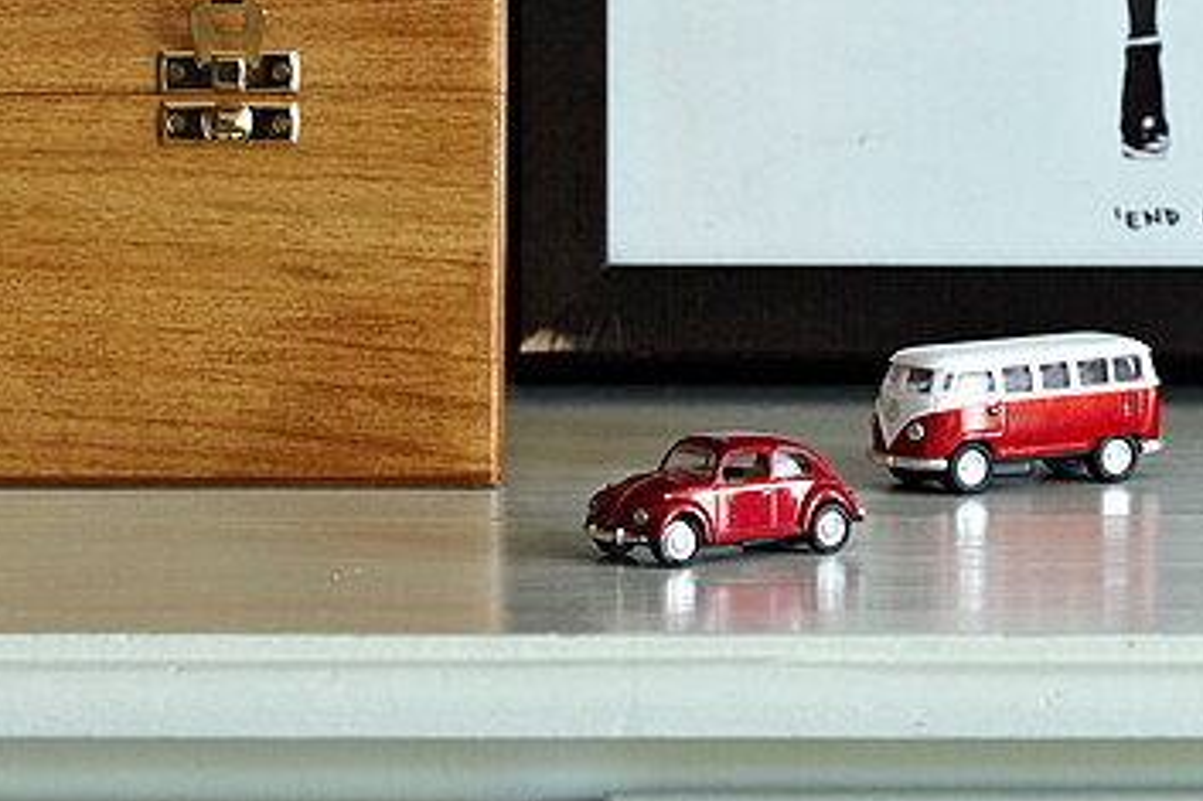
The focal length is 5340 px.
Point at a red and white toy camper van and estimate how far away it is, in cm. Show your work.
Position in the image: (1017, 407)
Edge pixels: (874, 420), (1156, 393)
Apparent span = sqrt((1156 - 874)**2 + (420 - 393)**2) = 283 px
Real span ~ 6.4 cm
Distance from the camera = focal length * real span / apparent span = 5340 * 6.4 / 283 = 120.8 cm
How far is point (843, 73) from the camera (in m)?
1.362
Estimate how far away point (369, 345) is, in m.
1.203
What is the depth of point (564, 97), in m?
1.357
